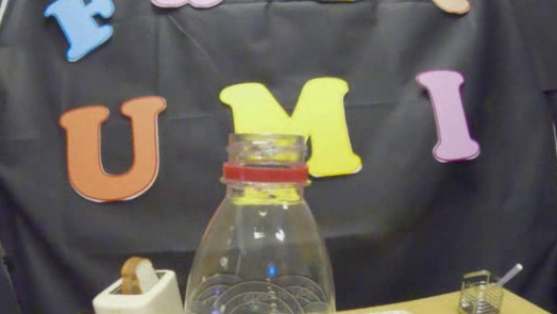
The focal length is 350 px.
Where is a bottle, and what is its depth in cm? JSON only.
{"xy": [260, 278], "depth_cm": 11.1}
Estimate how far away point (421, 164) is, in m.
0.87
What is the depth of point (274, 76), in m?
0.89
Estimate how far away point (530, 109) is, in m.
0.86
